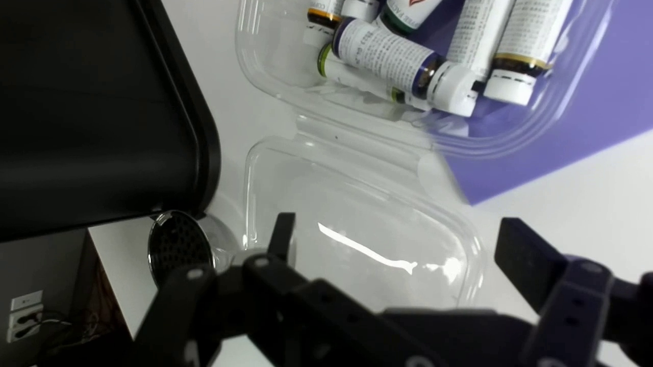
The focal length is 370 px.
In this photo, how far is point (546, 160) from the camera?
0.663ft

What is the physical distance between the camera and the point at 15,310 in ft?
5.431

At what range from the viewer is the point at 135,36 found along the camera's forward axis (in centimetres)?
34.5

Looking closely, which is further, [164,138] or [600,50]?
[164,138]

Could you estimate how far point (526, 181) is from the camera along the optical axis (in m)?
0.208

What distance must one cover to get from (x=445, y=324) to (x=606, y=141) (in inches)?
6.13

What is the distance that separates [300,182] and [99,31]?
0.704 feet

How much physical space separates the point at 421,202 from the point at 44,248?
6.438 ft

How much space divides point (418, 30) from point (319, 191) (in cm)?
12.9

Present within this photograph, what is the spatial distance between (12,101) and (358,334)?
0.270 meters

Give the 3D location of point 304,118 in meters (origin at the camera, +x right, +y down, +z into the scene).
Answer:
(-0.018, -0.050, 0.282)

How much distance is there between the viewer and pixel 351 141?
10.35 inches

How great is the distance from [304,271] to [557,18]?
0.753 feet

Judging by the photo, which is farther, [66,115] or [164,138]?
[164,138]

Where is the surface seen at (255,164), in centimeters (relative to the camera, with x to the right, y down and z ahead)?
(-6.1, -1.7, 31.4)

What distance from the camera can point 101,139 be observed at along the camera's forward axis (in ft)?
0.894

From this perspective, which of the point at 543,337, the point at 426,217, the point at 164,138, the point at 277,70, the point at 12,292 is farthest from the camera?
the point at 12,292

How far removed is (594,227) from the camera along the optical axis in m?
0.195

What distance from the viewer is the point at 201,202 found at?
33.6 cm

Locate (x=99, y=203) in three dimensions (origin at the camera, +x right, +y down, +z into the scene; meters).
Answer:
(-0.171, 0.013, 0.280)

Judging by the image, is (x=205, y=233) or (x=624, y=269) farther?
(x=205, y=233)

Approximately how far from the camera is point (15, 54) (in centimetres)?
25.0

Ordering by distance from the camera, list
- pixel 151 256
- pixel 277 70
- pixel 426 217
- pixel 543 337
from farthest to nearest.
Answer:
pixel 151 256
pixel 277 70
pixel 426 217
pixel 543 337
